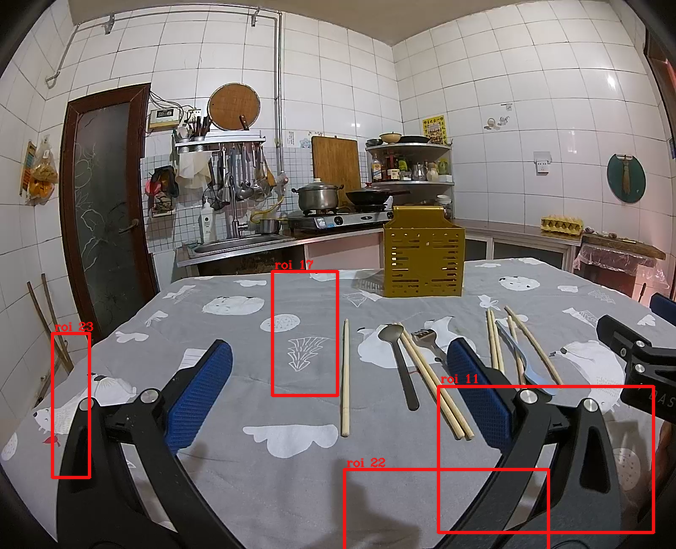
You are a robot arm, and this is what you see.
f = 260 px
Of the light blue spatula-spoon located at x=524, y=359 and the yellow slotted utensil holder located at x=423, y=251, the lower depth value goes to the light blue spatula-spoon.
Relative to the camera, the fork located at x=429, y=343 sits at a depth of 311 mm.
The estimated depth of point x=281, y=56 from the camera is 1471 mm.
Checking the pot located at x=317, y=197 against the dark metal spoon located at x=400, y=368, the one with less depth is the dark metal spoon.
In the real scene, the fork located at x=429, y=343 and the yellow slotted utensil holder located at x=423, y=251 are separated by 191 mm, point to point.
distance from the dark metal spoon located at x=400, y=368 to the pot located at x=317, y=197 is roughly 1347 mm
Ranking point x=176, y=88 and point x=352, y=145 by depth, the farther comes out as point x=352, y=145.
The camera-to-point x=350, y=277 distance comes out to 586 mm.
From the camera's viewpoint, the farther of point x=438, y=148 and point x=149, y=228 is point x=438, y=148.
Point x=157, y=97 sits 1078 mm from the camera.
